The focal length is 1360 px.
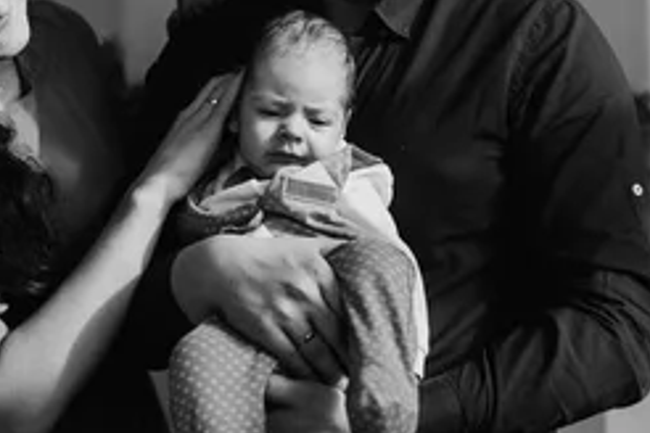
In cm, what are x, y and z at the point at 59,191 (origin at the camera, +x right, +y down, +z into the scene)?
(-28, -3, 140)

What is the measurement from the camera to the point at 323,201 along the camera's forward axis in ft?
4.14

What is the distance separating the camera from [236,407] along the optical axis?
119 cm

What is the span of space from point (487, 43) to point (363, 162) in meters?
0.16

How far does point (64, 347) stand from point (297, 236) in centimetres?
24

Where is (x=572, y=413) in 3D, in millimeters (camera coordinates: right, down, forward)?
(220, 175, 1242)

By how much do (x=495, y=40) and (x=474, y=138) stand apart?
0.09 meters

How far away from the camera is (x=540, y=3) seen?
129 centimetres

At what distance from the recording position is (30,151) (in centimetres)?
140

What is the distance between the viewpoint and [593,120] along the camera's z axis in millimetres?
1244

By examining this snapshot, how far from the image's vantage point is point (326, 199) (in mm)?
1262

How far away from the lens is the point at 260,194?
4.26ft

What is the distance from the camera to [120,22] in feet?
9.28

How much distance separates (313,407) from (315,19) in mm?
366

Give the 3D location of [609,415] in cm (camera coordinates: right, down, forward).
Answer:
(49, 34, 239)

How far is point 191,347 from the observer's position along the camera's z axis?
1.21 metres

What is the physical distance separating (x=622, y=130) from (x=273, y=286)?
1.14 ft

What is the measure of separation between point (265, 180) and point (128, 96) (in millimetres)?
316
